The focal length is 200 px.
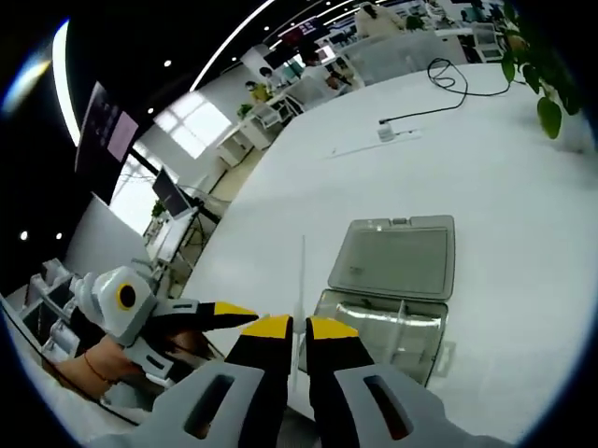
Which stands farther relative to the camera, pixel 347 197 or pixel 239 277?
pixel 239 277

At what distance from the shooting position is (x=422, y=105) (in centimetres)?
42.4

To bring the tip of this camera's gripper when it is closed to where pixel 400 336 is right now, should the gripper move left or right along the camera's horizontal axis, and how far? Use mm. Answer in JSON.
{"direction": "right", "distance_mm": 119}

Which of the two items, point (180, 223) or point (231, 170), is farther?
point (231, 170)

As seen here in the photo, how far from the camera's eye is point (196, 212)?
766 mm

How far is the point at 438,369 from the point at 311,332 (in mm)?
192

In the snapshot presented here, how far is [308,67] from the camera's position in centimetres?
154.3

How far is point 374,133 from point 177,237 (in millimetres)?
841

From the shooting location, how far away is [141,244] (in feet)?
10.092

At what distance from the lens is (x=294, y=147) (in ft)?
2.514

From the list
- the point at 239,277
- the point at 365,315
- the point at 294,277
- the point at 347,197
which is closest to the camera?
the point at 365,315

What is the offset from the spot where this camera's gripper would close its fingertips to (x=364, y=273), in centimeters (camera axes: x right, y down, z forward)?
(8.4, -0.1, 12.7)

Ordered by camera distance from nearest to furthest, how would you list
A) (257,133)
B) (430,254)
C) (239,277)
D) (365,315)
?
(430,254)
(365,315)
(239,277)
(257,133)

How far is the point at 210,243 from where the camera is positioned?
731 millimetres

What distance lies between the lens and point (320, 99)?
5.580ft

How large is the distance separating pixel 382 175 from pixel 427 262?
0.753ft

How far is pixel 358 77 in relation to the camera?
1256mm

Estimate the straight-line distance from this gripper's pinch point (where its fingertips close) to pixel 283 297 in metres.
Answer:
0.237

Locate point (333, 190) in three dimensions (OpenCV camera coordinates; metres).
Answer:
(0.076, -0.086, 0.445)

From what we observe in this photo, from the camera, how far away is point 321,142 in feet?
2.101

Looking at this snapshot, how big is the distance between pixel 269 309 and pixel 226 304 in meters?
0.170

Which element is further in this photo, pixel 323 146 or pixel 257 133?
pixel 257 133

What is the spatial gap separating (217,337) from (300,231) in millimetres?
325

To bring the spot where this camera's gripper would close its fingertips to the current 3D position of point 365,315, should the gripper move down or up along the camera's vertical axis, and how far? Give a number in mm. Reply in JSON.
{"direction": "down", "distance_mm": 58}

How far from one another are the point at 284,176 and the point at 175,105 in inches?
219.38

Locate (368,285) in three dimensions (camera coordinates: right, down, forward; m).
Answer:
(0.089, 0.074, 0.237)

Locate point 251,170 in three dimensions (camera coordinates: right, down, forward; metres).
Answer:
(-0.922, -1.112, 3.608)
